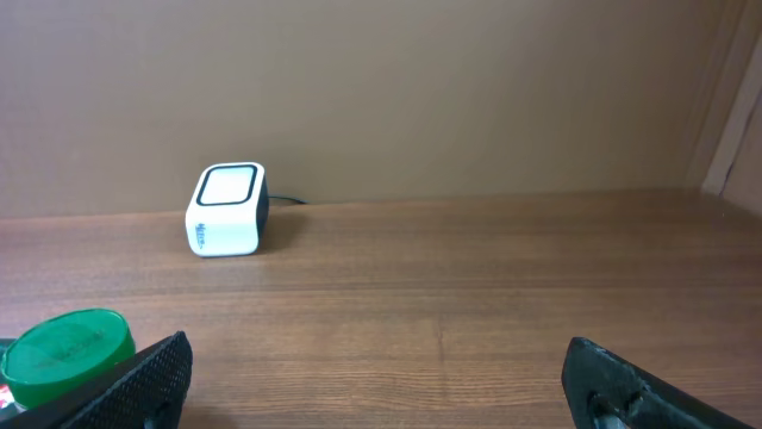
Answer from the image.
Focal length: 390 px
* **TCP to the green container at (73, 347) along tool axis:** 11.5 centimeters.
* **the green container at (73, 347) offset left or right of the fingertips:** Left 19.7 centimeters.
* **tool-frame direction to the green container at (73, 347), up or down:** Down.
